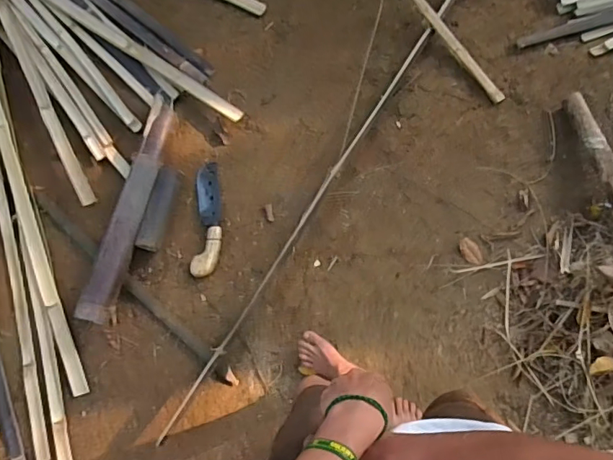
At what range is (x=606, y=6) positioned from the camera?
1.619 m

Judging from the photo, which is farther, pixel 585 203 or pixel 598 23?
pixel 598 23

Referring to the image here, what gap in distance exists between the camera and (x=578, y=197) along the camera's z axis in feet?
4.780

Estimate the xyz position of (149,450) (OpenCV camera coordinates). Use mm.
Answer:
(-434, 638, 1437)

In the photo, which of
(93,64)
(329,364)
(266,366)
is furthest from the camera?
(93,64)

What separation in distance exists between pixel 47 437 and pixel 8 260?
0.559m

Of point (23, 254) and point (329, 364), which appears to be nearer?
point (329, 364)

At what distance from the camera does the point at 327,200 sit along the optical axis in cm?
156.9

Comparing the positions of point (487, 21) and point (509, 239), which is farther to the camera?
point (487, 21)

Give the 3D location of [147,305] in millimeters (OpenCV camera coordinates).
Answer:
(-458, 235, 1554)

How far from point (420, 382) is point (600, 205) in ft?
2.536

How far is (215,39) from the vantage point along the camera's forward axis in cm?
186.8

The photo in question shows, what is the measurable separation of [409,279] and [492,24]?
0.953m

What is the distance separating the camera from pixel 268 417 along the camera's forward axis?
1.415 meters

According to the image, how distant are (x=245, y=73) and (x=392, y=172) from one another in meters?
0.628

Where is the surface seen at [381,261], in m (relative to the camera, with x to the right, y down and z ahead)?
(0.239, 0.100, 1.483)

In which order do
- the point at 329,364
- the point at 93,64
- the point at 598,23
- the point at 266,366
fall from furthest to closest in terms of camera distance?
the point at 93,64 > the point at 598,23 > the point at 266,366 > the point at 329,364

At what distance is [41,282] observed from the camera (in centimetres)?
164.9

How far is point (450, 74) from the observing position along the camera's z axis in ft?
5.394

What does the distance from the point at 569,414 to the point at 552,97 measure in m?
1.020

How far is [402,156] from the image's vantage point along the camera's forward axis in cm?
157.7

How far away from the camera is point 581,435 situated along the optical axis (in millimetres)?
1206

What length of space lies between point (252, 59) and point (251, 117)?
0.735 ft
